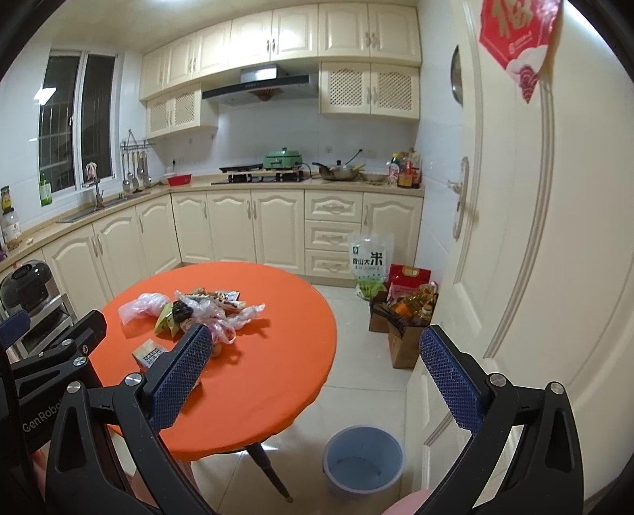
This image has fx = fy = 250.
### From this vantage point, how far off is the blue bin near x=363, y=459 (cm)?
about 67 cm

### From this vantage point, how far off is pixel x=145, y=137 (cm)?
about 197 cm

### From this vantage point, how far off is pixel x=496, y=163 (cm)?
about 40 cm

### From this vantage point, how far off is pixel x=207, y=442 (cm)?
about 22 cm

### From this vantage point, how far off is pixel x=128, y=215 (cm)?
about 148 cm

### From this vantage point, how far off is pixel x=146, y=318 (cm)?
about 43 cm

